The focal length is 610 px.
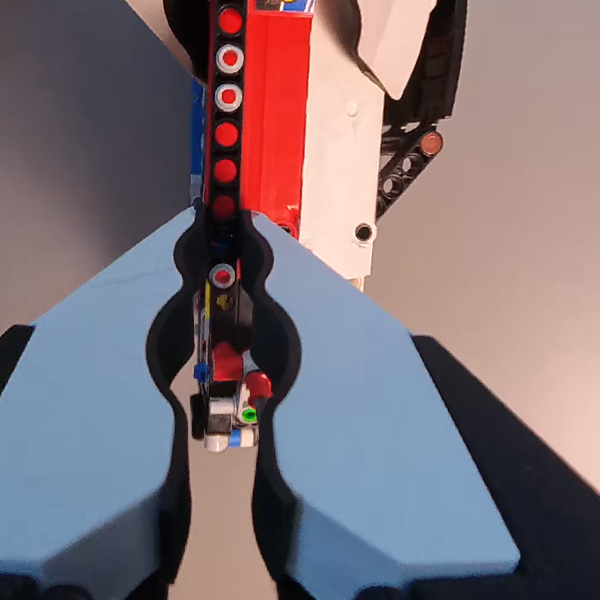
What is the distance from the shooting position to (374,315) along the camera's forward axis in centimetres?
10.1

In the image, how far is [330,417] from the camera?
8.2cm

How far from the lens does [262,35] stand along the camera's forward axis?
0.140 m

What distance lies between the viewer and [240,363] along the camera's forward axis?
0.157 m

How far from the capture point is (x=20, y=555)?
0.062 meters

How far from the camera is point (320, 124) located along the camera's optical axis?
5.98 inches

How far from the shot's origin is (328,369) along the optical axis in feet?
0.294

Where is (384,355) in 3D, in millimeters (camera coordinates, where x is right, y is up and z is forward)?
(11, -8, 93)

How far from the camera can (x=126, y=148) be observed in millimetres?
265

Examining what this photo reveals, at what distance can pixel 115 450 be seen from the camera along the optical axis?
2.92 inches
